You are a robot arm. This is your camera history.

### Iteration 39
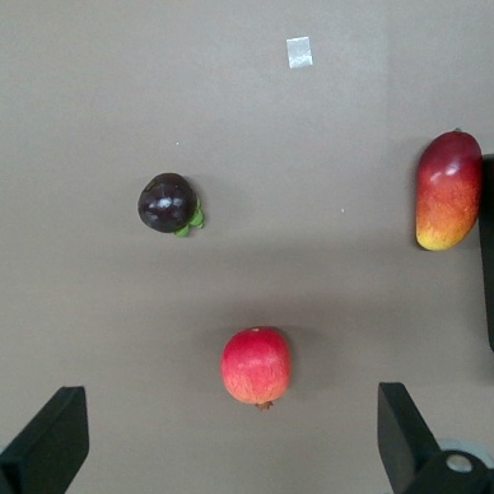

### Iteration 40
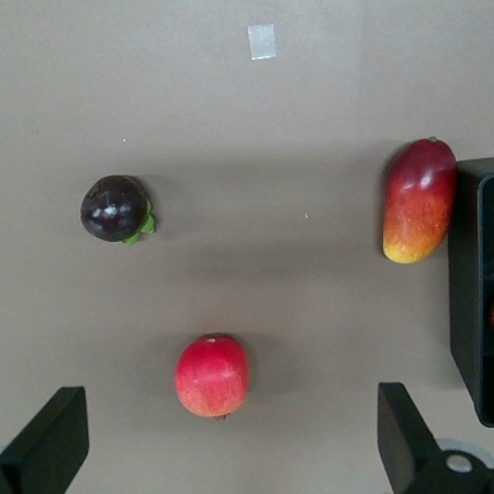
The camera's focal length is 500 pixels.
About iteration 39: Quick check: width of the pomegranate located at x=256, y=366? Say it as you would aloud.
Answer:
Seven centimetres.
